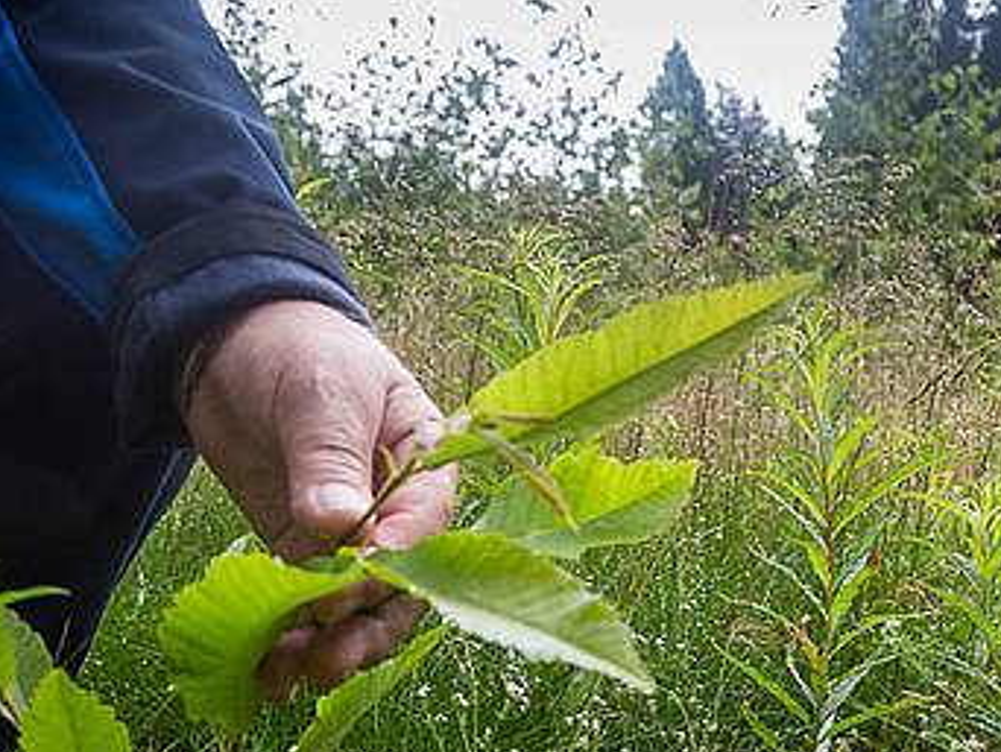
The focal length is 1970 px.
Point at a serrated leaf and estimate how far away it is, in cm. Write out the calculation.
Pixel: (621, 364)
Opposite edges: (431, 457), (815, 279)
Span in pixels = √((815 − 431)² + (457 − 279)²) = 423 px
Real span ≈ 14.0 cm
Depth = focal length × real span / span in pixels = 1970 × 14.0 / 423 = 65.2 cm
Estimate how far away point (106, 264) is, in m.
0.854
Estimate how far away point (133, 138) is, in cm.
86.1
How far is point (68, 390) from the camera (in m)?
1.071
